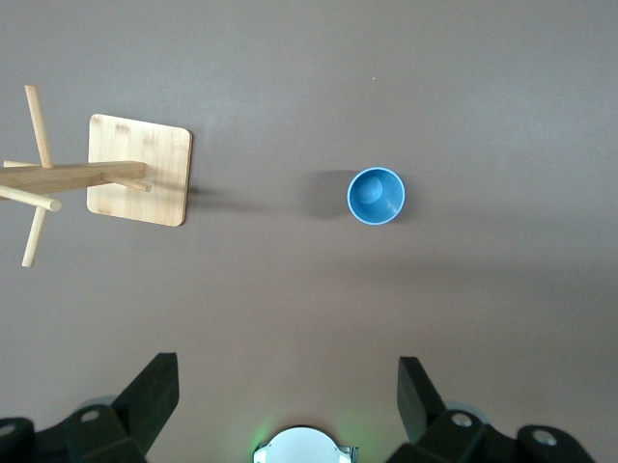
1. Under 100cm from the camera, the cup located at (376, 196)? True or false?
true
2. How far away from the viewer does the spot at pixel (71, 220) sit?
63.3cm
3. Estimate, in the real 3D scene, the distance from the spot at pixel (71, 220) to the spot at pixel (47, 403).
36.7cm
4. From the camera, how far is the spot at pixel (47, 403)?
70.7cm
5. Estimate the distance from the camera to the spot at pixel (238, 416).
70.8cm
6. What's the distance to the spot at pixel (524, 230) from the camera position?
62.5cm
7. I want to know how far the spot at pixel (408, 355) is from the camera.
67.6cm
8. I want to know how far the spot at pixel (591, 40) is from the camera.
56.3cm
